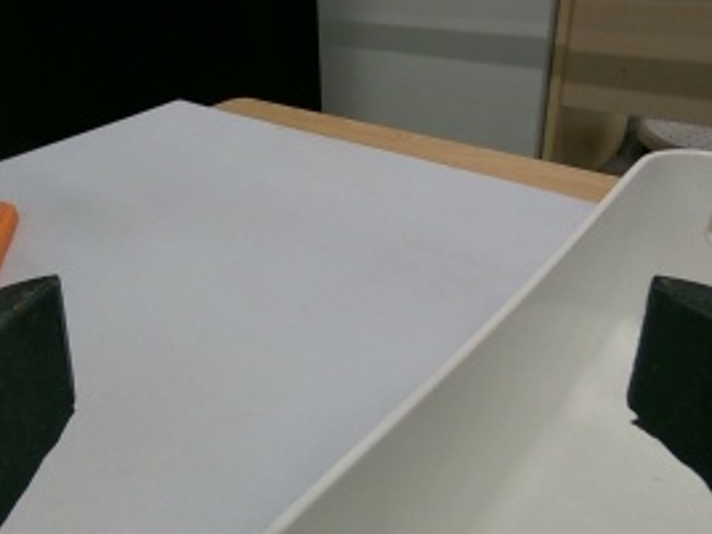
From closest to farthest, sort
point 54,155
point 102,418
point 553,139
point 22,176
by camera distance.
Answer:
point 102,418
point 22,176
point 54,155
point 553,139

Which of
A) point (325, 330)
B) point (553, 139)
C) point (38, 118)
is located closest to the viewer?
point (325, 330)

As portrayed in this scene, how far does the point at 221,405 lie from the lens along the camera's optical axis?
27.3 cm

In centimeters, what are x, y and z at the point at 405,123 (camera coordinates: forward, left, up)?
(170.5, -14.0, 42.0)

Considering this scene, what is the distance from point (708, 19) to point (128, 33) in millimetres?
1177

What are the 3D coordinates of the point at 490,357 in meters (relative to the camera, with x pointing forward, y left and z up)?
(0.176, -0.039, -0.027)

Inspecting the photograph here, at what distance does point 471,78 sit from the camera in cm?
153.7

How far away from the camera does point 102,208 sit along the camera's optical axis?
0.461 meters

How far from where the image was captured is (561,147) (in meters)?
1.585

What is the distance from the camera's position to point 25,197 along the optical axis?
490mm

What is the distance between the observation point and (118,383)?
288 mm

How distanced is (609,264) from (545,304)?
0.067m

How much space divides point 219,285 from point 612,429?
0.227 meters

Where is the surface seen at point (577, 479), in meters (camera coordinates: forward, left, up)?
(0.234, -0.085, -0.082)

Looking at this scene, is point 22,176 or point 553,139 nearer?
point 22,176

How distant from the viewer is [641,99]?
1.352 meters

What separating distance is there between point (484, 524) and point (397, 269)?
0.584 ft

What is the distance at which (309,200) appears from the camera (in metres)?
0.454

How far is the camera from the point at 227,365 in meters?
0.297

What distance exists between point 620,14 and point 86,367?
136.8cm

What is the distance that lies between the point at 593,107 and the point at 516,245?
1199mm

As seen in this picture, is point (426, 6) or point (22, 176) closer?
point (22, 176)
